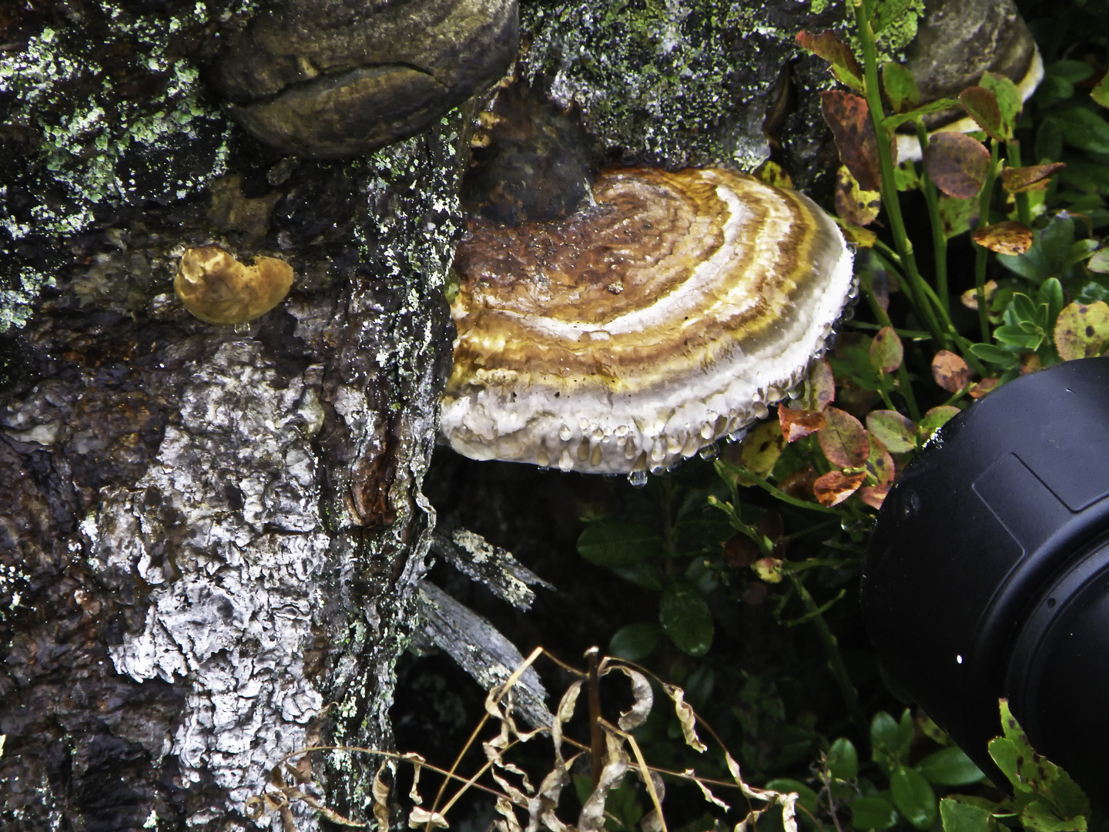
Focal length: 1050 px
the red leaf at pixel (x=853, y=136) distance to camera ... 9.0 in
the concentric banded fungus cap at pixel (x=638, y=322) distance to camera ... 8.2 in
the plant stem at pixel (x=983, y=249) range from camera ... 10.0 in
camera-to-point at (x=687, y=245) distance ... 8.7 in
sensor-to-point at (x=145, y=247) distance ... 6.9 in
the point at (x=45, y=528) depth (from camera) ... 7.1 in
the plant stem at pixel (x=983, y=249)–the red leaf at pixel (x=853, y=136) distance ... 2.0 in
